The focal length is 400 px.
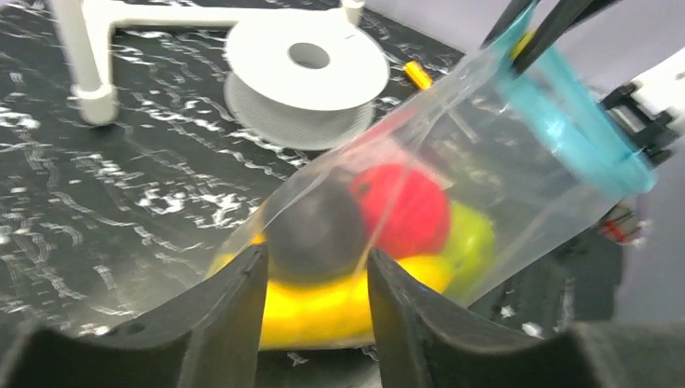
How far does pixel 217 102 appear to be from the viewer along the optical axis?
0.505 metres

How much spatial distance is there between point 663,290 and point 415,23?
1.833 feet

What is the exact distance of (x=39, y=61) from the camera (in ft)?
1.568

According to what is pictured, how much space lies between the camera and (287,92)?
444mm

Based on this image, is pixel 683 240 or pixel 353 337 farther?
pixel 683 240

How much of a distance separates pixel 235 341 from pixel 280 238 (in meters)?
0.118

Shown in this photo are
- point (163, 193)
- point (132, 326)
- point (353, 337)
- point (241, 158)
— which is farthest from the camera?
point (241, 158)

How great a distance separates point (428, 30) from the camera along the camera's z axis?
2.445ft

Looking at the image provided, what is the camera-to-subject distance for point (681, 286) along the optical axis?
0.499m

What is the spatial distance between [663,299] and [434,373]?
1.819 feet

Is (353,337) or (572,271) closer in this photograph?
(353,337)

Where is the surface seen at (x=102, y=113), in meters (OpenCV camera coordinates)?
(-0.260, -0.087, 0.422)

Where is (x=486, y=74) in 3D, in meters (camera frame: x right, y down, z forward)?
(0.054, -0.045, 0.155)

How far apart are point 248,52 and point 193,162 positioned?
145 millimetres

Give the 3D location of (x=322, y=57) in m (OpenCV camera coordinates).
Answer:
(-0.026, -0.173, 0.517)

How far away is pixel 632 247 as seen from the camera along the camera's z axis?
20.44 inches

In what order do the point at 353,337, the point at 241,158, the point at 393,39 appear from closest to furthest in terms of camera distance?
the point at 353,337
the point at 241,158
the point at 393,39

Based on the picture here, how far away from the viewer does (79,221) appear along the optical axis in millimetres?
367

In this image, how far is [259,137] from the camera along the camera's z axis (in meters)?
0.486

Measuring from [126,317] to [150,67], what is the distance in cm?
33.5

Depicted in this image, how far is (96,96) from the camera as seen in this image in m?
0.403

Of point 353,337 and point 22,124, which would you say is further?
point 22,124

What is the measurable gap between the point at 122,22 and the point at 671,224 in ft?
2.615
